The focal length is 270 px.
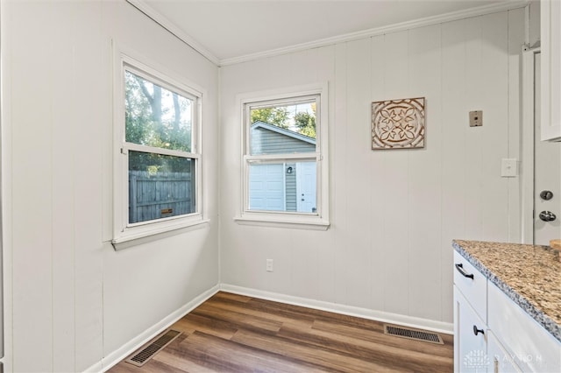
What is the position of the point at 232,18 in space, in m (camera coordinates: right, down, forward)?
(-0.39, -1.37, 2.17)

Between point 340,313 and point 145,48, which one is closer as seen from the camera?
point 145,48

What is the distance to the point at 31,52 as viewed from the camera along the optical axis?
137 cm

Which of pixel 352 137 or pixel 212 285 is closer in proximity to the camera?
pixel 352 137

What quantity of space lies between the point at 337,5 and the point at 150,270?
2483mm

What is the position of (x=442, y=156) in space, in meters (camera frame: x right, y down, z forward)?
(1.32, -0.25, 2.17)

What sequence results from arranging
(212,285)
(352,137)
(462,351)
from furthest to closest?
(212,285) > (352,137) > (462,351)

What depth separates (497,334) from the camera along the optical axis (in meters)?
0.95

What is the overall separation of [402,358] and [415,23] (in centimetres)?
257

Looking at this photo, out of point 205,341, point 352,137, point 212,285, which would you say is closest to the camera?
point 205,341

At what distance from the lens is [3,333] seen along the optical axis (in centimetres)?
127

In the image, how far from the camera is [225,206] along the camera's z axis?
2939mm

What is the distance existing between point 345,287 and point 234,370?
3.93 feet

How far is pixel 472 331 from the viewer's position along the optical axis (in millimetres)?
1184

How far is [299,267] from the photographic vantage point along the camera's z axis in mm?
2633

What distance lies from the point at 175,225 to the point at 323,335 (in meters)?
1.52

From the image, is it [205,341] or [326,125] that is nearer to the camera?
[205,341]

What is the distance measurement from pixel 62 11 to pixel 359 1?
1906mm

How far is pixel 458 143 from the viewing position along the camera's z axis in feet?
6.97

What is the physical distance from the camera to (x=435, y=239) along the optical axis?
2203 mm

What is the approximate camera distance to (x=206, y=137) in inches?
108

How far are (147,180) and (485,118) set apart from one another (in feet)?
8.78

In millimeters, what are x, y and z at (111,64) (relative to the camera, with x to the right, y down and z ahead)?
(-1125, -815, 1776)
